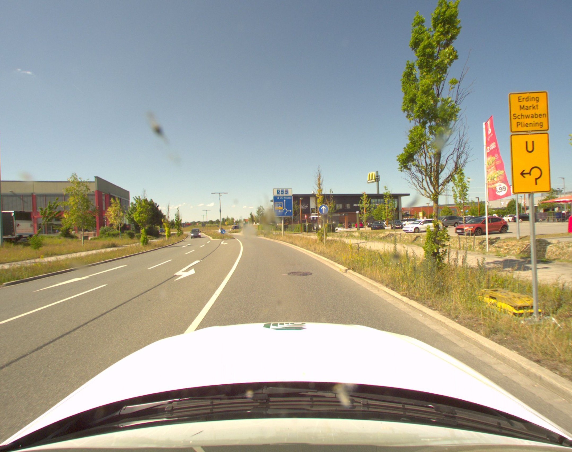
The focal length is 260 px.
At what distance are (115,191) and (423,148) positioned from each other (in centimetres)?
6854

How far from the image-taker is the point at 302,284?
6765mm

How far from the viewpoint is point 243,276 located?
25.9 ft

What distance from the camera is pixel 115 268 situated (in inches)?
446

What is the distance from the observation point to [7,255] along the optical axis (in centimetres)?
1700

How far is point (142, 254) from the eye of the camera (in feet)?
59.5

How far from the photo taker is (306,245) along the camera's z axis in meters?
17.0

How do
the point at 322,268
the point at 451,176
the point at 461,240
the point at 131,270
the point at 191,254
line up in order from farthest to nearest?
the point at 461,240 > the point at 191,254 > the point at 131,270 > the point at 322,268 > the point at 451,176

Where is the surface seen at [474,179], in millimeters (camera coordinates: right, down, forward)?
(3003, -729, 4181)

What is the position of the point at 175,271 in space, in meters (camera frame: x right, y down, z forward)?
(-4.07, 1.64, 9.39)

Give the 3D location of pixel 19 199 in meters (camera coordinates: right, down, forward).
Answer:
(-52.03, -5.07, 49.17)

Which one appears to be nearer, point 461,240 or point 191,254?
point 191,254

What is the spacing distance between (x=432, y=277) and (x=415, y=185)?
232 centimetres

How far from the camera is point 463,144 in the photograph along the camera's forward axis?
5712 mm

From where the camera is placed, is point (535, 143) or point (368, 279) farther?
point (368, 279)

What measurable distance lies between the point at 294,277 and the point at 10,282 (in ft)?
31.1

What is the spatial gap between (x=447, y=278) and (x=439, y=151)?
116 inches

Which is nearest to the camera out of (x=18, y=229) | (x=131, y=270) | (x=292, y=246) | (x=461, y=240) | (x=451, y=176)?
(x=451, y=176)

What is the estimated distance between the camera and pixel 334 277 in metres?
7.45

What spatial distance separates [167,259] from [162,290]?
804 centimetres

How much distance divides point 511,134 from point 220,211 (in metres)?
39.1

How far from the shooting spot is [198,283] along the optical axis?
712cm

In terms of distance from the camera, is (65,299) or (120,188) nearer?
(65,299)
